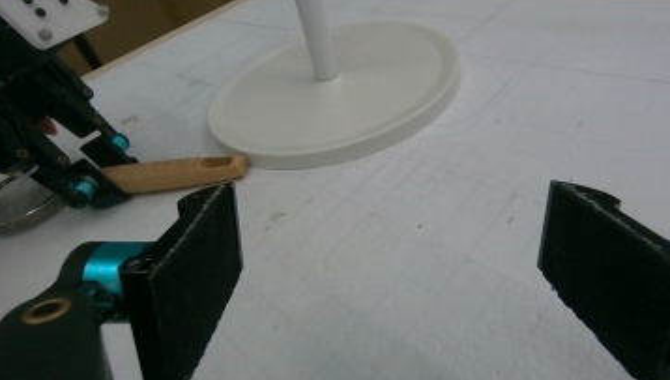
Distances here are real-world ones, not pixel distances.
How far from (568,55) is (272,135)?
0.23 m

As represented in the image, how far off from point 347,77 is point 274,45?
0.16 meters

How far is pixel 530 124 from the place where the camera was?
0.24 m

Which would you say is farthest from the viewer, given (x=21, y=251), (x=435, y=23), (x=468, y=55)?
(x=435, y=23)

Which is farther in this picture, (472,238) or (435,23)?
(435,23)

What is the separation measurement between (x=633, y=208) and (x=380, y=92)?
17.3cm

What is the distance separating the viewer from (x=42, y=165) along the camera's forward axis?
24.5 cm

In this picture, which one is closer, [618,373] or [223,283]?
[223,283]

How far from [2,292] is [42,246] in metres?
0.04

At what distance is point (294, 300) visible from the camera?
0.624ft

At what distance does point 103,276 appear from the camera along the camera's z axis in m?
0.07

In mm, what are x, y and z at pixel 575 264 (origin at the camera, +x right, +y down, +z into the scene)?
(53, 17, 88)

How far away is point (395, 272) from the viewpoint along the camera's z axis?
0.617 feet

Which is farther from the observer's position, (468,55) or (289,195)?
(468,55)

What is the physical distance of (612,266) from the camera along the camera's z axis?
76mm

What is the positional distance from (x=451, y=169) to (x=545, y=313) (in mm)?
97

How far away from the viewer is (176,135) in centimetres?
34.5

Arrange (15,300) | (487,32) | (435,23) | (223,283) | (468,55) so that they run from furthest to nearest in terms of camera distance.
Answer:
(435,23) → (487,32) → (468,55) → (15,300) → (223,283)

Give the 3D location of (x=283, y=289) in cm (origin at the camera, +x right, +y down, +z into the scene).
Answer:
(-2.5, 4.8, 19.7)

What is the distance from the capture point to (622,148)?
0.21m

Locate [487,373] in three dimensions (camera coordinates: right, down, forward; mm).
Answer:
(55, 67, 145)

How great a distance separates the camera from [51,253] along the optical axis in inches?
10.39

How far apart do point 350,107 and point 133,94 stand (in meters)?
0.27
